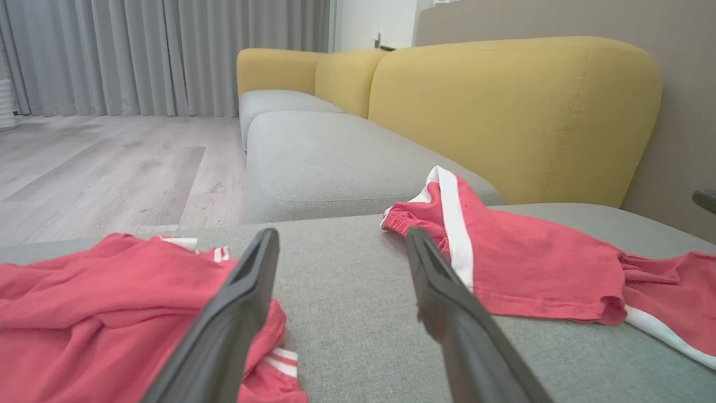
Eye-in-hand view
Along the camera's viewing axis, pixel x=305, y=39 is eleven feet out.
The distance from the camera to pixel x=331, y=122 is four feet.
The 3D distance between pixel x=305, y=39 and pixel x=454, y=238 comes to twelve feet.
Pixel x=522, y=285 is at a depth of one foot.
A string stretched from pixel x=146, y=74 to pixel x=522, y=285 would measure twelve feet.
